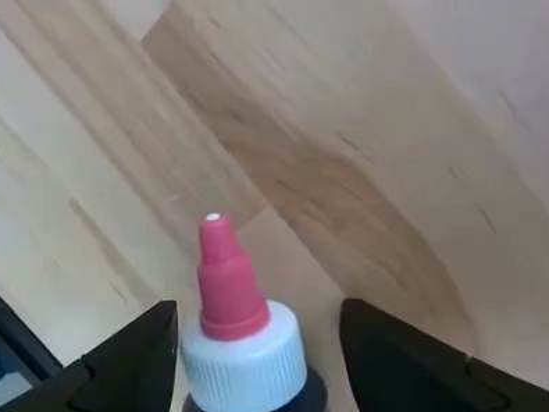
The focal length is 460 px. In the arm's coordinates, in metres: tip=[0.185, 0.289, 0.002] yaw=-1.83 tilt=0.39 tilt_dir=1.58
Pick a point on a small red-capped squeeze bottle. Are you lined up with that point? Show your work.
Small red-capped squeeze bottle: at (255, 408)
Spot straight below the gripper: (271, 324)
Error right in the picture ≈ 0.003 m
Error up in the picture ≈ -0.004 m
Picture right, in the arm's axes = (cos(yaw), sin(yaw)) = (cos(-1.83), sin(-1.83)) = (-0.256, -0.967)
Picture up, in the arm's axes = (-sin(yaw), cos(yaw)) = (0.967, -0.256)
Move = error right × picture right + error up × picture up = 0.003 × (-0.256, -0.967) + (-0.004) × (0.967, -0.256) = (-0.005, -0.002) m
Target = tip + move = (0.185, 0.289) + (-0.005, -0.002) = (0.180, 0.287) m
Length of the move = √((-0.005)² + (-0.002)²) = 0.005 m
Lined up (within 0.02 m)? 0.005 < 0.02, so yes
